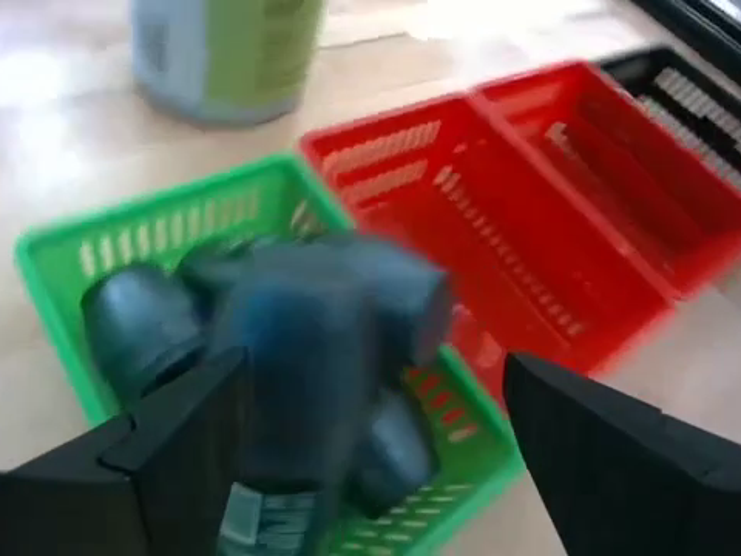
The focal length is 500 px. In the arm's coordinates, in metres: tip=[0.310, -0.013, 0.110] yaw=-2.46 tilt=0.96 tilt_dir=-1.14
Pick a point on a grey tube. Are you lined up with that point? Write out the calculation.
Grey tube: at (297, 348)
Going straight down, the gripper lands at: (341, 405)
Offset right in the image ≈ -0.015 m
Offset up in the image ≈ 0.011 m
Image right, in the arm's axes = (cos(yaw), sin(yaw)) = (cos(-2.46), sin(-2.46)) = (-0.777, -0.630)
Image up, in the arm's axes = (-sin(yaw), cos(yaw)) = (0.630, -0.777)
Move = offset right * image right + offset up * image up = -0.015 * (-0.777, -0.630) + 0.011 * (0.630, -0.777) = (0.019, 0.001) m
New position = tip + move = (0.310, -0.013) + (0.019, 0.001) = (0.329, -0.012) m
Length of the move = sqrt(0.019^2 + 0.001^2) = 0.019 m
Lined up (within 0.02 m)? 0.019 < 0.02, so yes
